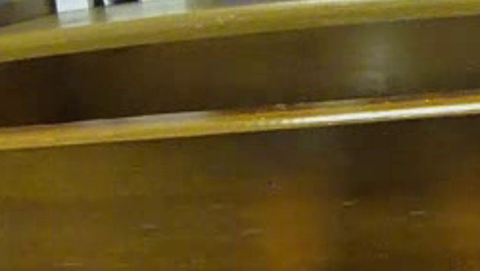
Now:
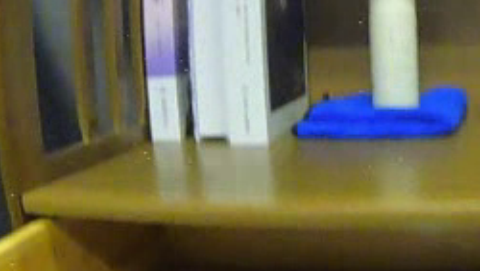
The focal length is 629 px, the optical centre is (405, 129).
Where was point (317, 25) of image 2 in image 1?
out of view
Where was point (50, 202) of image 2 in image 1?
out of view
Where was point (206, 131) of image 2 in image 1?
out of view
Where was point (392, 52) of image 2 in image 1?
out of view
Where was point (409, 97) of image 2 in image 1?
out of view
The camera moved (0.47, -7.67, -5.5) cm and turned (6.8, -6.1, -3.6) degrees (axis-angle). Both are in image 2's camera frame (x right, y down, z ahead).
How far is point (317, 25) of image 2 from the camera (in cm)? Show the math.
Match in image 1: out of view, so can't triangulate
Depth by eye ~ 66.5 cm
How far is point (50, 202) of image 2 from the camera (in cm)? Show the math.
Match in image 1: out of view, so can't triangulate
Depth by eye ~ 34.3 cm
